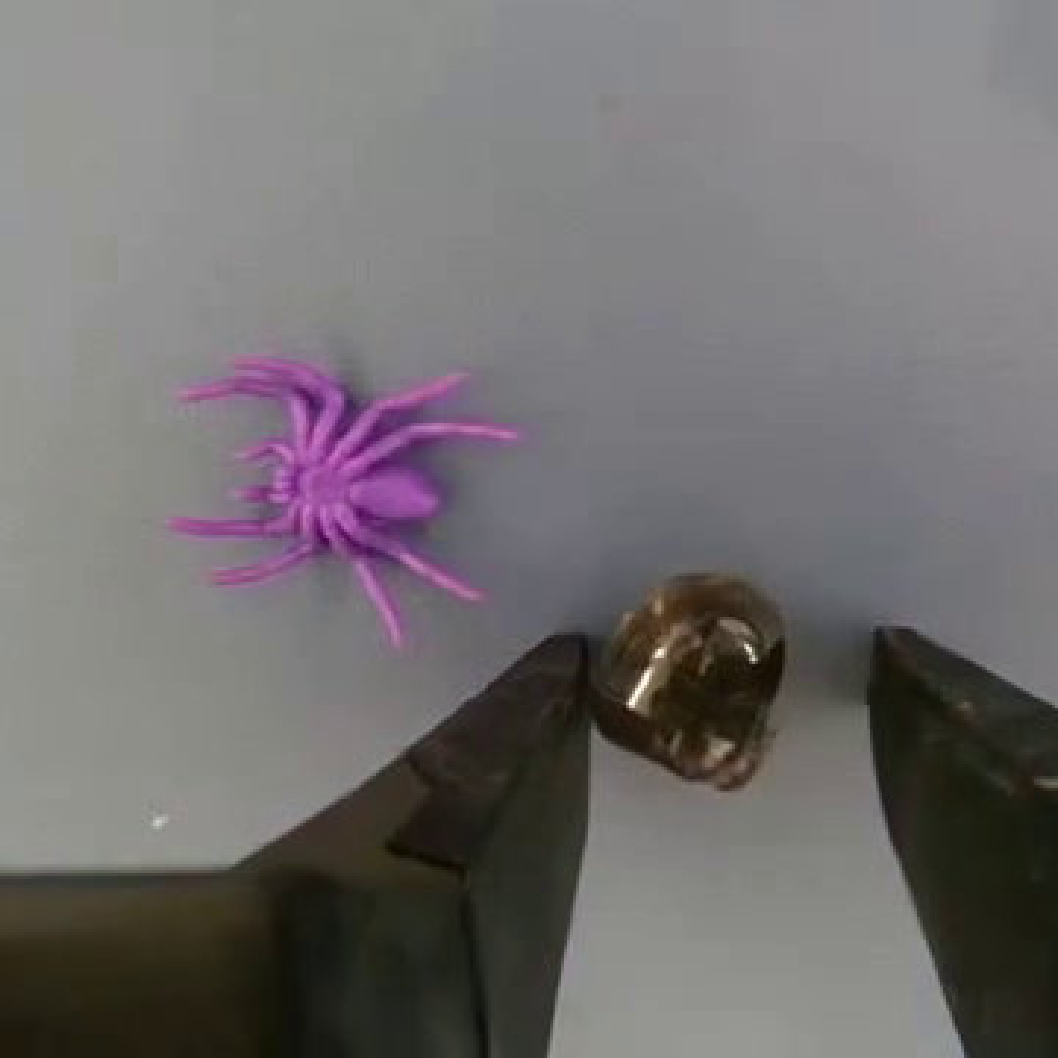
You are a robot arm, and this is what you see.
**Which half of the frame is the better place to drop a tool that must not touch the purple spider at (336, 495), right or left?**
right

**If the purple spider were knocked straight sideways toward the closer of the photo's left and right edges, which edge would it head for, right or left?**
left

